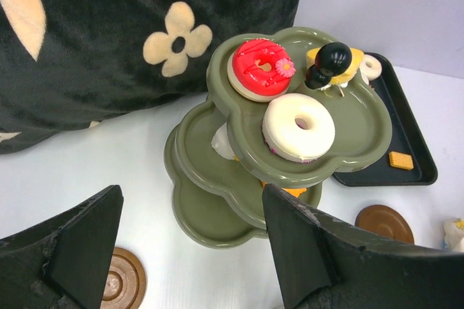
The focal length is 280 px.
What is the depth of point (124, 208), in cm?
46.6
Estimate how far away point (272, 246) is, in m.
0.130
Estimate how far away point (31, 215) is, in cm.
44.1
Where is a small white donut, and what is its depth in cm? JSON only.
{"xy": [370, 64], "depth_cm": 65.3}
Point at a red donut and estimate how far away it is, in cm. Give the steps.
Position in the image: (260, 65)
Endpoints: (232, 55), (289, 84)
Span in the image = sqrt((289 - 232)**2 + (84 - 55)**2) = 64 px
Real span ~ 6.4 cm
Depth = focal length * real span / span in the image = 280 * 6.4 / 64 = 28.0 cm
